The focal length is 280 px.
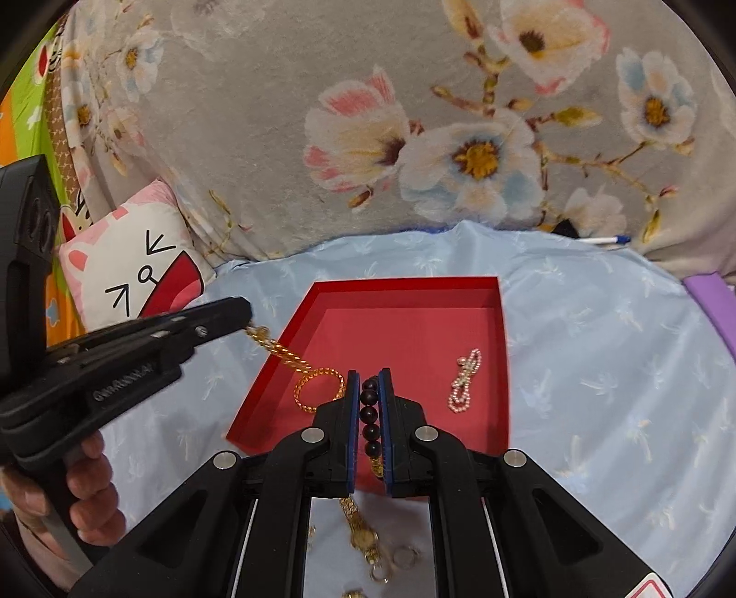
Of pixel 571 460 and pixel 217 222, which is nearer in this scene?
pixel 571 460

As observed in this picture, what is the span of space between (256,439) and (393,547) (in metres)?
0.175

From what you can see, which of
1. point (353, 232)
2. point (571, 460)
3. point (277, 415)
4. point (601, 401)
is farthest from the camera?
point (353, 232)

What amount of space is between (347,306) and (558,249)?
0.324 m

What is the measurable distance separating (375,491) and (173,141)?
2.100 feet

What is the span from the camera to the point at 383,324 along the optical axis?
36.1cm

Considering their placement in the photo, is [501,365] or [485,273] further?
[485,273]

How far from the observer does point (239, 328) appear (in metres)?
0.149

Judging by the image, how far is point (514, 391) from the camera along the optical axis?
24.7cm

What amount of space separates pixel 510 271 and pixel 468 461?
335 millimetres

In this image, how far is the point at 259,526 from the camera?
4.0 centimetres

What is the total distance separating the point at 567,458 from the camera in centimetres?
17.8

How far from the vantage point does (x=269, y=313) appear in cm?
42.7

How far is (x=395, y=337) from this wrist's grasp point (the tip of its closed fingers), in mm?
213

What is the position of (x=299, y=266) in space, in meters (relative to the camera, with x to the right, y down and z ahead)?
(-0.125, -0.077, 0.496)

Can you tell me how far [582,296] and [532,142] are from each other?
21.5 cm

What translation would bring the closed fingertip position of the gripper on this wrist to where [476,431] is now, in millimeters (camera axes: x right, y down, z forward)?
(95, 74, 99)

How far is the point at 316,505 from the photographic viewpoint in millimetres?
206

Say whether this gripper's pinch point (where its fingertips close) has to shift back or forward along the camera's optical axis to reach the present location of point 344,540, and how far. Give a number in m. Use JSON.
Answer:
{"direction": "forward", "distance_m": 0.048}

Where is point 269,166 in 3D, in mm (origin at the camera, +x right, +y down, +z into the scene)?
(-168, -239, 415)

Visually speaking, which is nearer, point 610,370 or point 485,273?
point 610,370

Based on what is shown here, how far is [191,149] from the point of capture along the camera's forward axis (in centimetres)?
39.6

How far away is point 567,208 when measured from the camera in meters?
0.355

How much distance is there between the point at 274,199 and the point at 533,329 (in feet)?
1.512

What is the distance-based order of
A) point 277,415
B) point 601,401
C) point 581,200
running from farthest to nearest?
1. point 581,200
2. point 277,415
3. point 601,401

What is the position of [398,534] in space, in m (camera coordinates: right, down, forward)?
(0.023, 0.179, 0.174)

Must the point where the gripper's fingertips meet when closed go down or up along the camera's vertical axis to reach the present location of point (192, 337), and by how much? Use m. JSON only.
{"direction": "up", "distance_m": 0.024}
